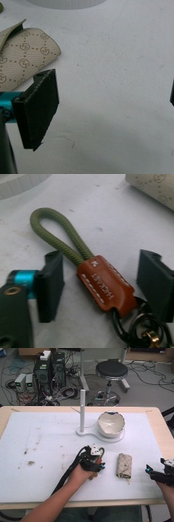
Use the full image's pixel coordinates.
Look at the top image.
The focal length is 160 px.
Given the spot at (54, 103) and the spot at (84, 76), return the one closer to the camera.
the spot at (54, 103)
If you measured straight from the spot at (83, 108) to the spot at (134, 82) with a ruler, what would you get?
about 61 mm
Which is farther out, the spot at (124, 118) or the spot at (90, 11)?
the spot at (90, 11)
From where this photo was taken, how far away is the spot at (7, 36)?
about 155 mm
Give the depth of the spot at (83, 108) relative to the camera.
about 144 mm
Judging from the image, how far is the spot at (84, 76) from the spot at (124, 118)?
about 60 mm
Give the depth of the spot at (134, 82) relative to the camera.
about 162 mm
